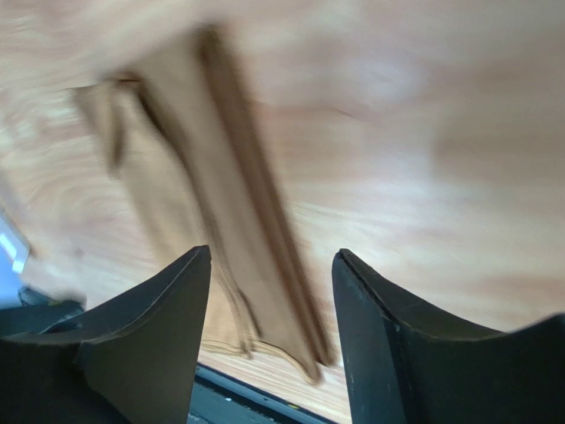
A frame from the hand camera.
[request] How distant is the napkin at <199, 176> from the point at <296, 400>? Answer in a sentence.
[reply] Measured point to point, the point at <296, 400> and the napkin at <199, 176> are 8.4 in apart.
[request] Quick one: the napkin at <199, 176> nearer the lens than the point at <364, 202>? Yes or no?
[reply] no
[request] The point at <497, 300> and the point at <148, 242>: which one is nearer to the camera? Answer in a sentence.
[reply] Checking the point at <497, 300> against the point at <148, 242>, the one with less depth is the point at <497, 300>.
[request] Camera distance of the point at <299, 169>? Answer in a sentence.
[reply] Looking through the camera, the point at <299, 169> is about 8.6 in away.
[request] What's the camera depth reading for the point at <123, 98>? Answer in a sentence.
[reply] Relative to the camera, the point at <123, 98> sits at a depth of 11.3 in.
